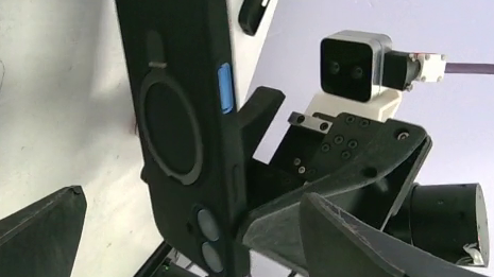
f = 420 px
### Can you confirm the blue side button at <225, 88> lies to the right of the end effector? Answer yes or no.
Yes

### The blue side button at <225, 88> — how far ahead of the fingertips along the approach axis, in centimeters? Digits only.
3.9

